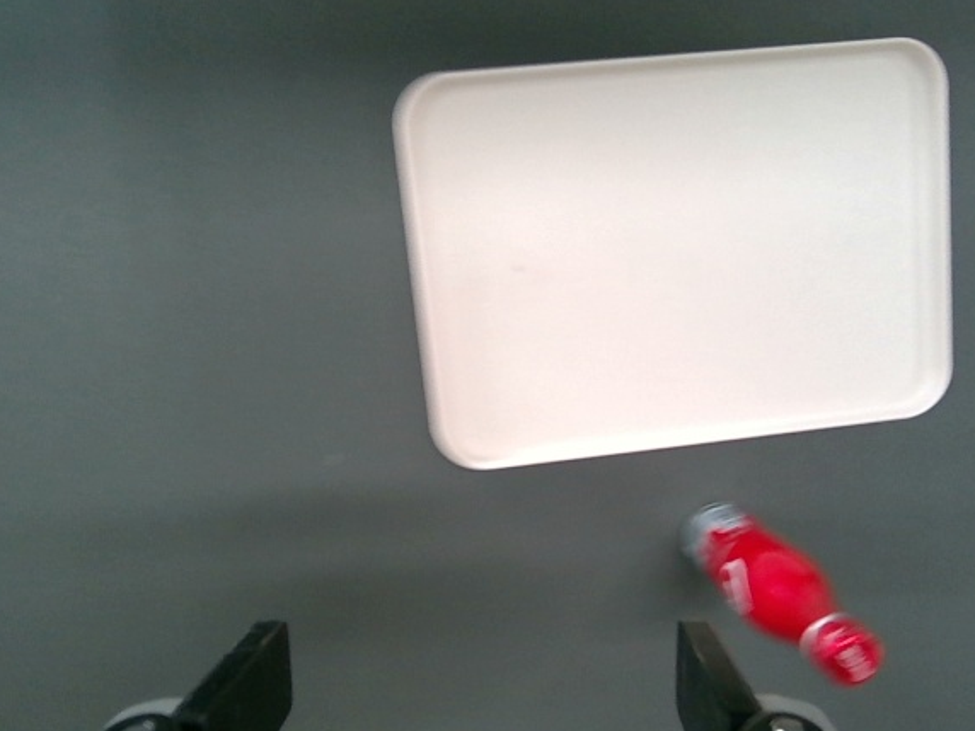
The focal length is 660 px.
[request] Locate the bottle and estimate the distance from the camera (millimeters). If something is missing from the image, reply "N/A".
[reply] (783, 595), 363 millimeters
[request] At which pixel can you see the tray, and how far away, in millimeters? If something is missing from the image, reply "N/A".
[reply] (674, 254), 462 millimeters
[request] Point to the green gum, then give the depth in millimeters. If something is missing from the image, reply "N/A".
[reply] N/A
